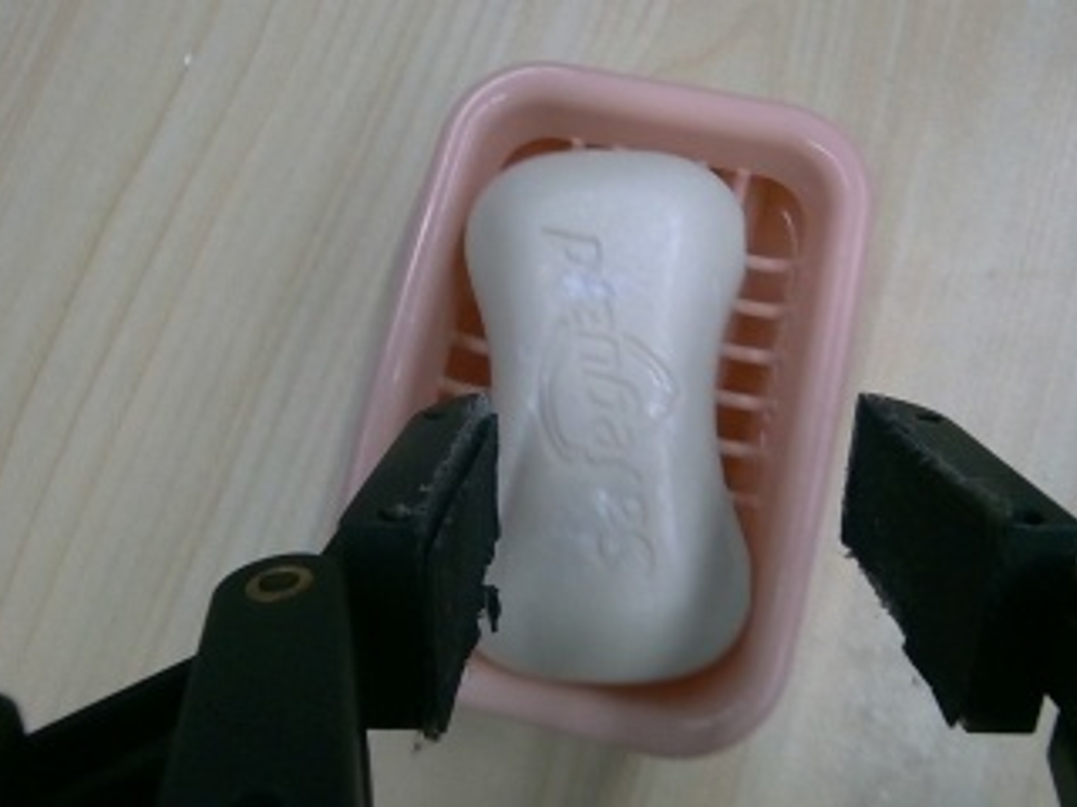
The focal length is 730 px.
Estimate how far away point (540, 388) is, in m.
0.119
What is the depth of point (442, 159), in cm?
14.3
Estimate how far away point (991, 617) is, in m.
0.071
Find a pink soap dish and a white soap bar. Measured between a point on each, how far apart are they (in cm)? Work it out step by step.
Pink soap dish: pixel (546, 109), depth ≈ 14.6 cm
White soap bar: pixel (607, 226), depth ≈ 12.2 cm
Gap in the image plane ≈ 3.2 cm
Depth gap = 14.6 − 12.2 = 2.4 cm
Distance = √(gap in the image plane² + depth gap²) = √(3.2² + 2.4²) = 4.0 cm
